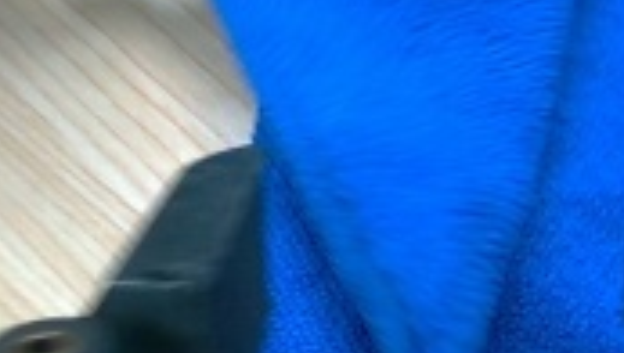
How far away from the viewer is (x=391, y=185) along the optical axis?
0.13m

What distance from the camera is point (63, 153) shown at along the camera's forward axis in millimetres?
186

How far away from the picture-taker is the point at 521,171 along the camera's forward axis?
137 millimetres

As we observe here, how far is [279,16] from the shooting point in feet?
0.52

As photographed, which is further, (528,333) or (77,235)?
(77,235)

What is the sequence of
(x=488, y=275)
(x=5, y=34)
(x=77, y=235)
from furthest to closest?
1. (x=5, y=34)
2. (x=77, y=235)
3. (x=488, y=275)

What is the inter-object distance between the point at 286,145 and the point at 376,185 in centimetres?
1.8

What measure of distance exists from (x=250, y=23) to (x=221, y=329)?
0.10 metres

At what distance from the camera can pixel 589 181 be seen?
149 millimetres

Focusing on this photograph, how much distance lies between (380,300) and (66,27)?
13.3 cm

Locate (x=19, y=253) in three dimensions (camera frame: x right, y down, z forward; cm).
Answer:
(-6.1, 1.6, 17.2)

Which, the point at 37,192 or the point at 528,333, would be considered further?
the point at 37,192

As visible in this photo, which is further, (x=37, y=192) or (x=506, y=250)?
(x=37, y=192)

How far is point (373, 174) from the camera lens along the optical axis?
0.444ft

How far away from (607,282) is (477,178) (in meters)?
0.03

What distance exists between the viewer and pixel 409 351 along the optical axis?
0.359ft

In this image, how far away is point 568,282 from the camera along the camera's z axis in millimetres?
129

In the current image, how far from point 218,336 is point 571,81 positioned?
0.12 m

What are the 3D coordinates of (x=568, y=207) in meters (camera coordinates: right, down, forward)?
(0.049, 0.006, 0.146)

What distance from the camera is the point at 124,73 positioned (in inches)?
7.73

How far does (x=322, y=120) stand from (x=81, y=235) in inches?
2.41

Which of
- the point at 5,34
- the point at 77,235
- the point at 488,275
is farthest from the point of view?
the point at 5,34

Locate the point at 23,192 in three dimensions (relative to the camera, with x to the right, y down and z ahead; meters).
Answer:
(-0.064, 0.003, 0.181)
